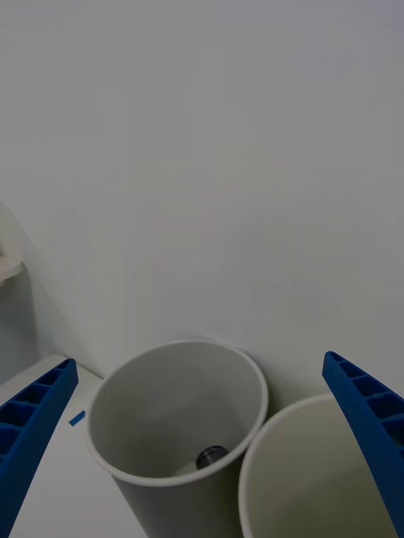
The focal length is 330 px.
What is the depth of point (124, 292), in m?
0.565
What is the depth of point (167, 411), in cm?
49.2
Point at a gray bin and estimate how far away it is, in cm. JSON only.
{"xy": [177, 421], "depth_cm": 49.7}
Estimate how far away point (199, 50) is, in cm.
32.0
